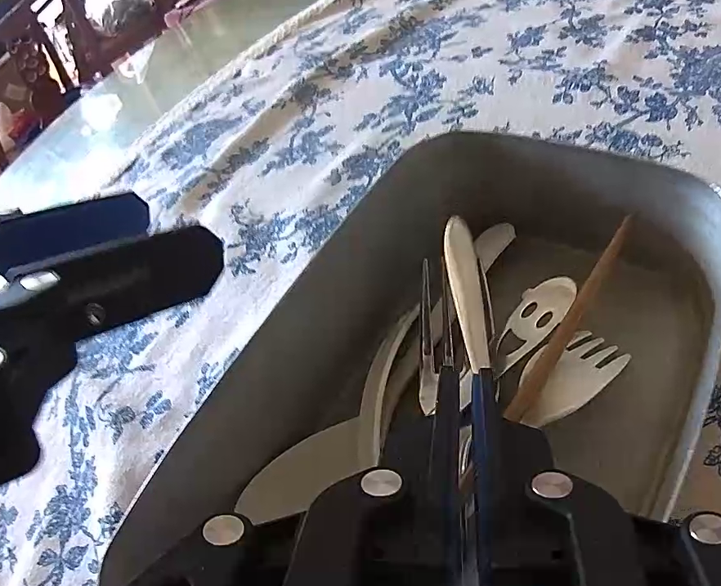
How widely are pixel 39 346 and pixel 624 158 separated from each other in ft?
0.564

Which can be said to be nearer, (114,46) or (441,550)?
(441,550)

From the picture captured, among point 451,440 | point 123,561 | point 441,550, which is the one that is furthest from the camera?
point 123,561

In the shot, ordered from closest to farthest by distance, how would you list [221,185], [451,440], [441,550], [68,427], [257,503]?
[441,550] → [451,440] → [257,503] → [68,427] → [221,185]

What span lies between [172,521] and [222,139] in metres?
0.300

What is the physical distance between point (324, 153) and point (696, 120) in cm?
21.9

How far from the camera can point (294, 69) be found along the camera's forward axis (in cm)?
40.3

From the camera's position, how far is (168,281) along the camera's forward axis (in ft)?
0.375

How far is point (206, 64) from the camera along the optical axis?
1.681 ft

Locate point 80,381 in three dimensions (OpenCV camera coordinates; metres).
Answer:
(-0.157, 0.050, 0.246)

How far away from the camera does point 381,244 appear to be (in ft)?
0.604

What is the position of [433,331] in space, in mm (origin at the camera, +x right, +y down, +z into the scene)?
(26, 14, 179)

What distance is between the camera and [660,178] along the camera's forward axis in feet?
0.458

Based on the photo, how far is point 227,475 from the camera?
0.153m

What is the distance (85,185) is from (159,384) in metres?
0.292

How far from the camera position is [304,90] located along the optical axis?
361 mm

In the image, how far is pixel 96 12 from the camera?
1440 millimetres

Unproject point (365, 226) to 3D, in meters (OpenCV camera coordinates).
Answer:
(0.002, -0.023, 0.175)

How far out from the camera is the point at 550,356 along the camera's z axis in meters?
0.145

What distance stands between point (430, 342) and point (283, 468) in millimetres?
67

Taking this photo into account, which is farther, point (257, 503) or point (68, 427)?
point (68, 427)

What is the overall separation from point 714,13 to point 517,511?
415mm

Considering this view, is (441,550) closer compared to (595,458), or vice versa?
(441,550)
